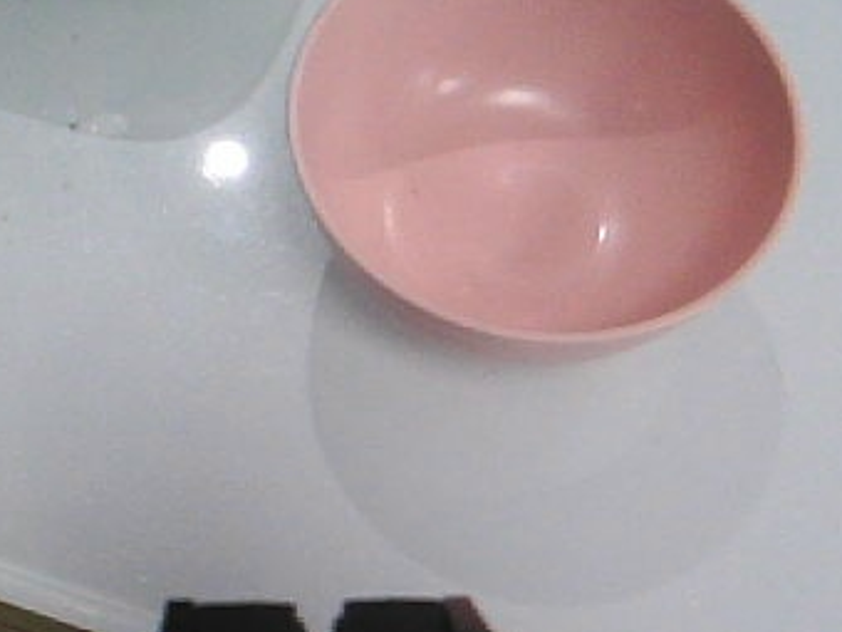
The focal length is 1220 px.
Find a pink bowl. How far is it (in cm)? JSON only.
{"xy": [543, 130], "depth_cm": 38.1}
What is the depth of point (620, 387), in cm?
35.7
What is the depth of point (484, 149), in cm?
37.8
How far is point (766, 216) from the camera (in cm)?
31.3
